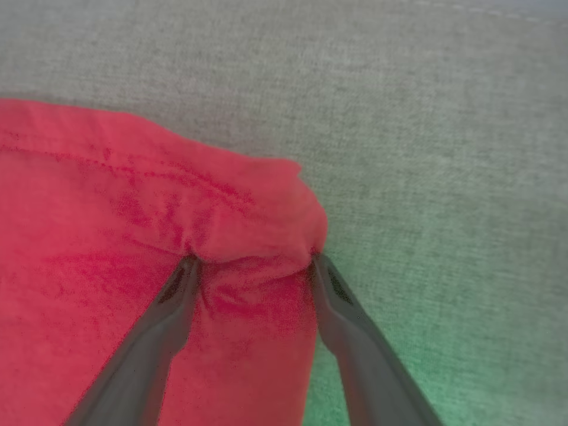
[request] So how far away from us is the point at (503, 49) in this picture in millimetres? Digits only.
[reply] 113
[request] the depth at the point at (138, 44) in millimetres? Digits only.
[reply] 116
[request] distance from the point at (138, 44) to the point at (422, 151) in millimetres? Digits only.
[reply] 122
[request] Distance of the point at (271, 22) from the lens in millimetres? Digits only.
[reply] 114
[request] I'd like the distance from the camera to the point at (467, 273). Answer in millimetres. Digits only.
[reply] 108
